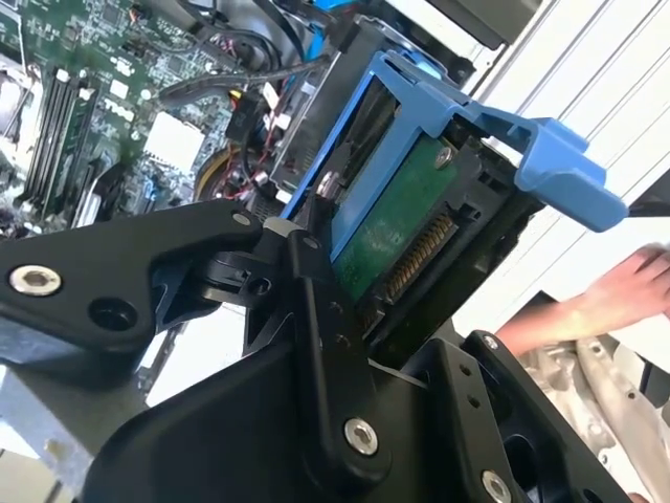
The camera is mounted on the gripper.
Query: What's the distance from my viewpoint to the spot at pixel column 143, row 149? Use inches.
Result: 15.4 inches
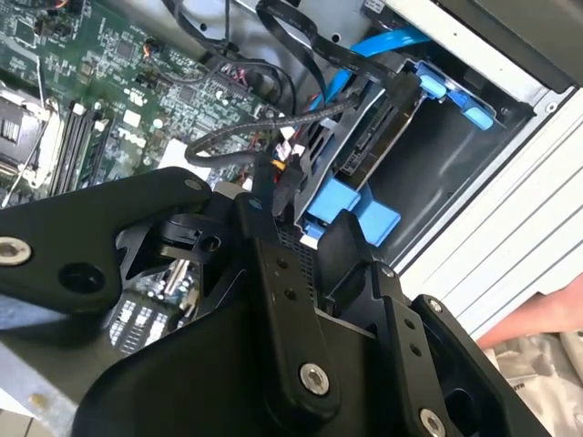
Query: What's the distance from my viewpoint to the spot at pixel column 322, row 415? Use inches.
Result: 2.4 inches
